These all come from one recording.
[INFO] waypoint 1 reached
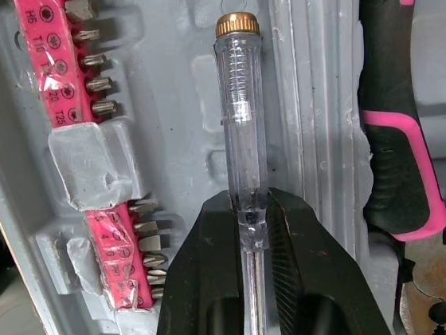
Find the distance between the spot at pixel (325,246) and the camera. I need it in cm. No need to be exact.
7 centimetres
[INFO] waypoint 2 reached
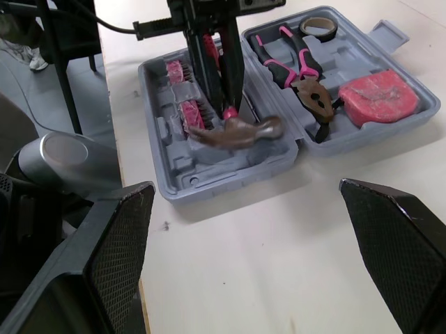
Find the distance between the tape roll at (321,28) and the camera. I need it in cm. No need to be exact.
33 centimetres
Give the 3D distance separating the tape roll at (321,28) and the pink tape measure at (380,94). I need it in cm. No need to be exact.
14 centimetres
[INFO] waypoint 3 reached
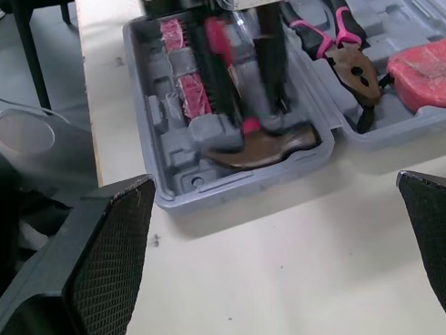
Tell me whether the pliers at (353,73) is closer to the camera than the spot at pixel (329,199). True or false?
false
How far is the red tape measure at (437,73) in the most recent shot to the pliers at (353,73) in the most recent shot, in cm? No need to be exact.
6 centimetres
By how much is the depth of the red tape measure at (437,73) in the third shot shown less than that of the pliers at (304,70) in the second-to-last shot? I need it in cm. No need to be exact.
5 centimetres
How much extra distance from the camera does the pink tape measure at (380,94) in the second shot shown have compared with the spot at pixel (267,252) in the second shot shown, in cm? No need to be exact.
4 centimetres
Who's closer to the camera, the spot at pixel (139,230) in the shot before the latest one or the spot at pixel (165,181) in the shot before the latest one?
the spot at pixel (139,230) in the shot before the latest one
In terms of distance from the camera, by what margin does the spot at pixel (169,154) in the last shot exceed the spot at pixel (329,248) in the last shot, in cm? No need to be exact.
4 centimetres
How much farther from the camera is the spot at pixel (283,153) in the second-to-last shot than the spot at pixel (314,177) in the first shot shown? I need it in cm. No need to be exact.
13 centimetres
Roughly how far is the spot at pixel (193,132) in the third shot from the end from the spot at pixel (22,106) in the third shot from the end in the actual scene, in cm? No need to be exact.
7 centimetres
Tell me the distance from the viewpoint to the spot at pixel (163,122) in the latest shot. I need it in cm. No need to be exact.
26 centimetres
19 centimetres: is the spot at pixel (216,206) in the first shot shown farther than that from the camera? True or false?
false
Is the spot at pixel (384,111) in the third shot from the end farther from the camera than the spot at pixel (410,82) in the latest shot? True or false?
false
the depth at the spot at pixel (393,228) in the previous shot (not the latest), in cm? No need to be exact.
7 centimetres
